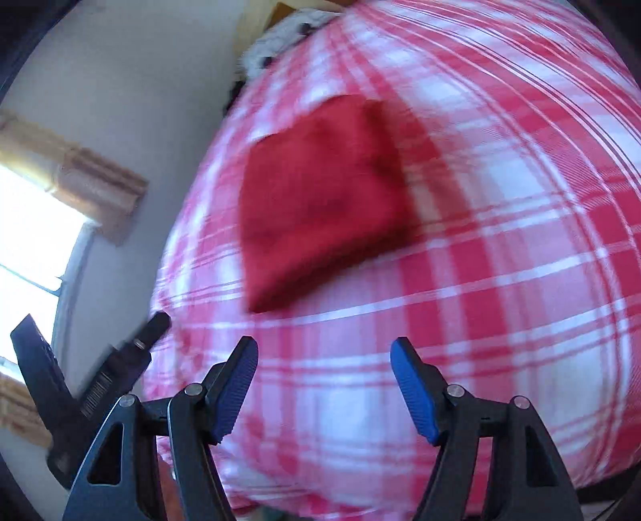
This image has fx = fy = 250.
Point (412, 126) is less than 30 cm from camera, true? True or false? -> true
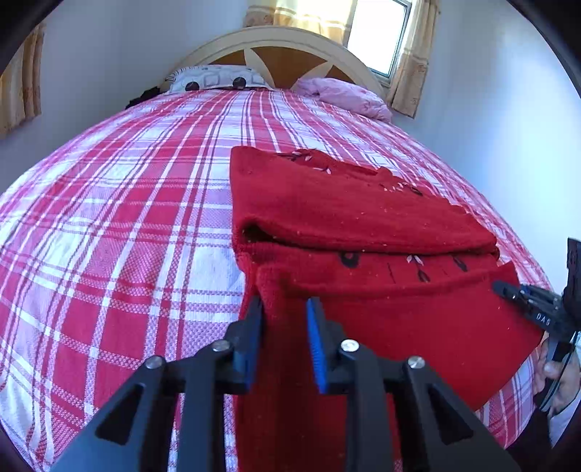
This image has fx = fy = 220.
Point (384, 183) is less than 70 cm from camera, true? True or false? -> true
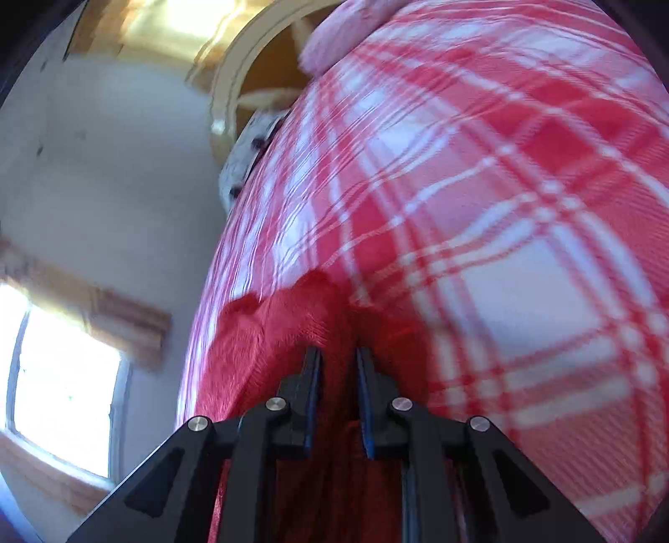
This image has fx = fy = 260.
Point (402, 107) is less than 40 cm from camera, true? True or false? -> true
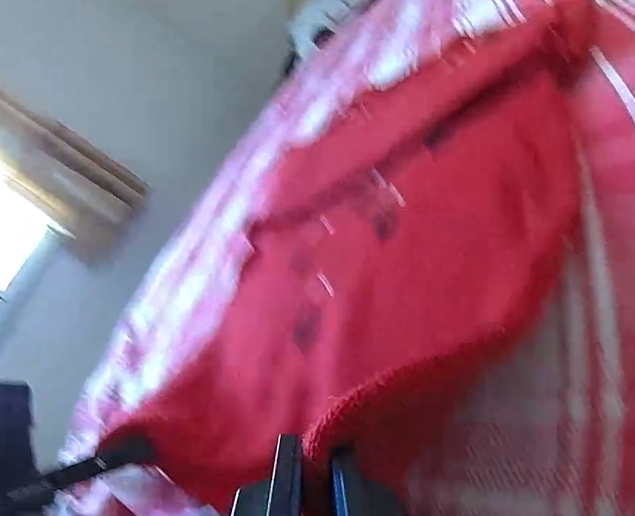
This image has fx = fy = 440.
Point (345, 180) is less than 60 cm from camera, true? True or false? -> true
